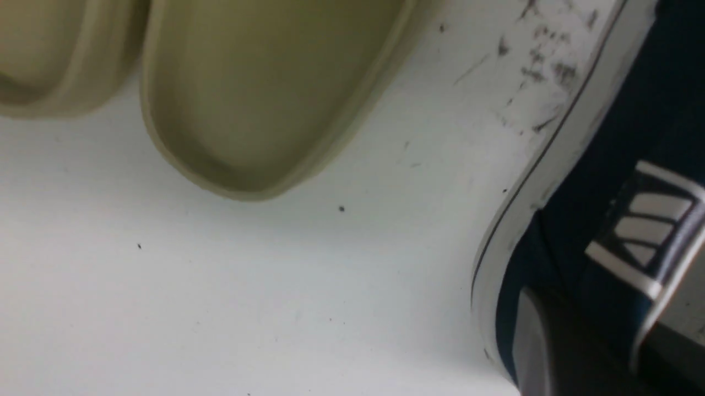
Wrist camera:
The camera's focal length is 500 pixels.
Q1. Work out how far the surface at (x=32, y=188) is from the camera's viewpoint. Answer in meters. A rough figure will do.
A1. 0.24

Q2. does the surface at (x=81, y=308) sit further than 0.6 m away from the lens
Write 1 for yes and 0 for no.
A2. 0

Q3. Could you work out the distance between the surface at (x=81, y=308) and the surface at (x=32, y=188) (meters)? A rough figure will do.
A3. 0.07

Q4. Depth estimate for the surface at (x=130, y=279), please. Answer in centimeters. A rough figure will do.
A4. 26

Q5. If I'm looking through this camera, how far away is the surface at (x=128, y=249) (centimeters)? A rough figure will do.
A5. 25

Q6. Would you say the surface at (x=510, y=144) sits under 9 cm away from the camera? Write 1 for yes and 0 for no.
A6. 0

